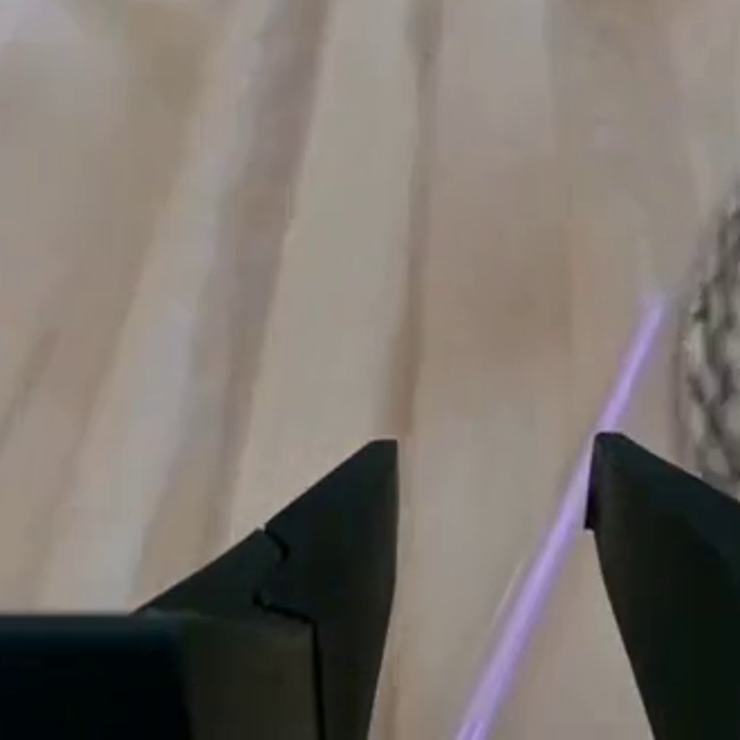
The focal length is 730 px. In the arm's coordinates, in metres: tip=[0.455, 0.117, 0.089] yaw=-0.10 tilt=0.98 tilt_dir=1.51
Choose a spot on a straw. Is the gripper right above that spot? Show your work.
Straw: pixel (561, 525)
Spot straight below the gripper: (482, 618)
Offset right in the image ≈ 0.022 m
Offset up in the image ≈ 0.023 m
Image right, in the arm's axes = (cos(yaw), sin(yaw)) = (cos(-0.10), sin(-0.10)) = (0.995, -0.100)
Image up, in the arm's axes = (-sin(yaw), cos(yaw)) = (0.100, 0.995)
Move = offset right * image right + offset up * image up = 0.022 * (0.995, -0.100) + 0.023 * (0.100, 0.995) = (0.024, 0.021) m
New position = tip + move = (0.455, 0.117) + (0.024, 0.021) = (0.479, 0.138) m
Length of the move = sqrt(0.024^2 + 0.021^2) = 0.032 m
Lined up (within 0.02 m)? 0.032 >= 0.02, so no
